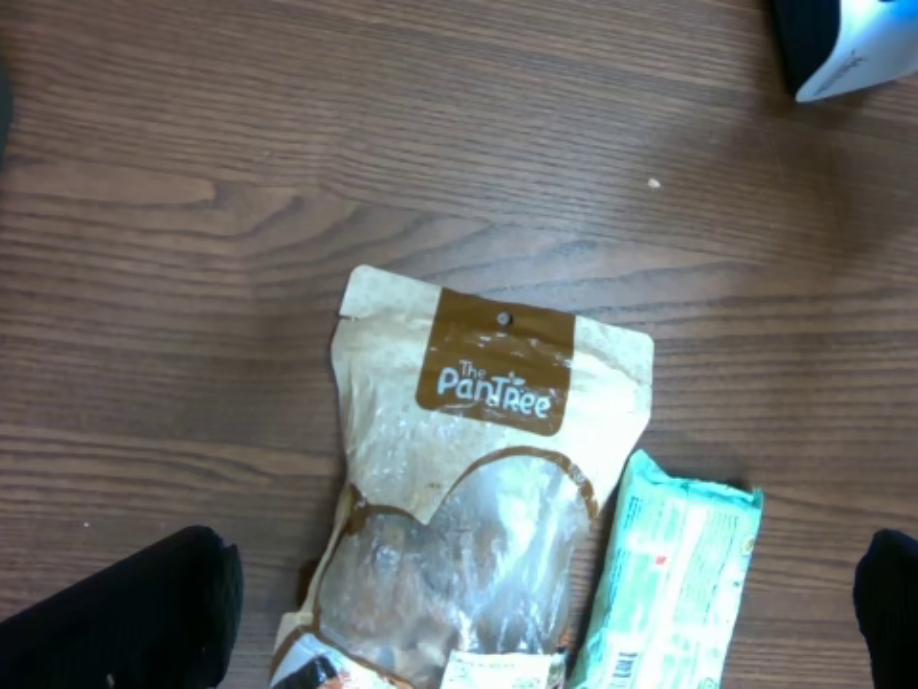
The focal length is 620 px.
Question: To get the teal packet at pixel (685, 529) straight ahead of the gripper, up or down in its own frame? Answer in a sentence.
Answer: To aim directly at the teal packet at pixel (685, 529), the end effector must shift, in its own frame, down.

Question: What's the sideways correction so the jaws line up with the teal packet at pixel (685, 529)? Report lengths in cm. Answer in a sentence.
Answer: For the fingers to line up with the teal packet at pixel (685, 529), the hand should shift 7.6 cm to the right.

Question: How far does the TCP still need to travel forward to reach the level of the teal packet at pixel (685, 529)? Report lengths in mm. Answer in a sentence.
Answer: Ignoring sideways offset, the teal packet at pixel (685, 529) is ahead of the fingertips along the tool axis by 163 mm.

